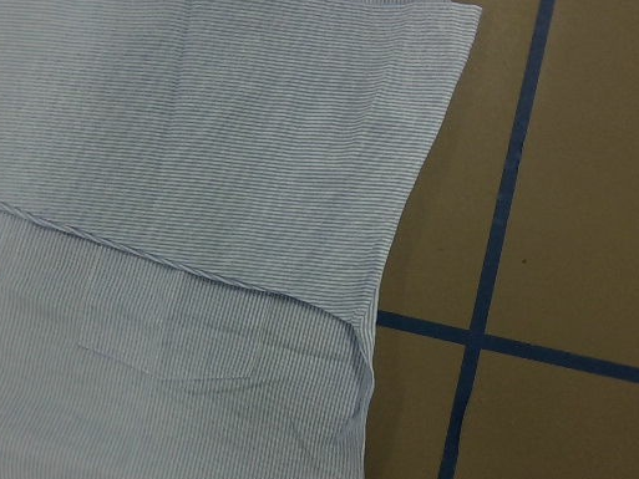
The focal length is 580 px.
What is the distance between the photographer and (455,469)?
376 millimetres

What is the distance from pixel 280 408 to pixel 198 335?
70mm

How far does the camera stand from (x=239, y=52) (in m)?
0.372

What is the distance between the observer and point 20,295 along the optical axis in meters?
0.361

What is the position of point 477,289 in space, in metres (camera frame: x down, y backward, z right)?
(0.032, -0.379, 0.103)

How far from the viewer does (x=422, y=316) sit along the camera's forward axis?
378 millimetres

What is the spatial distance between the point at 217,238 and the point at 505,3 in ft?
0.813

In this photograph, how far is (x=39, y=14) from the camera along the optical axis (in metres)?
0.367

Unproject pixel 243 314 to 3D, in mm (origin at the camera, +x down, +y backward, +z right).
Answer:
(48, -368, -48)

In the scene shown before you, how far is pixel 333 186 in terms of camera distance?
36.9 cm

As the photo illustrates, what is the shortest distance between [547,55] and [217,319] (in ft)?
0.915

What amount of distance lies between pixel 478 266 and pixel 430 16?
16.8 cm

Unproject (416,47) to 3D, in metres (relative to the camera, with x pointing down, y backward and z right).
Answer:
(-0.126, -0.376, 0.064)

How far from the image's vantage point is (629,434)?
1.252ft

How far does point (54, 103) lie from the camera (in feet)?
1.197

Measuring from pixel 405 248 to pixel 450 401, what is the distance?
0.102 meters

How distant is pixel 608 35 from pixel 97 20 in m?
0.340

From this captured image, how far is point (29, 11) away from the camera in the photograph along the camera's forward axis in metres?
0.366
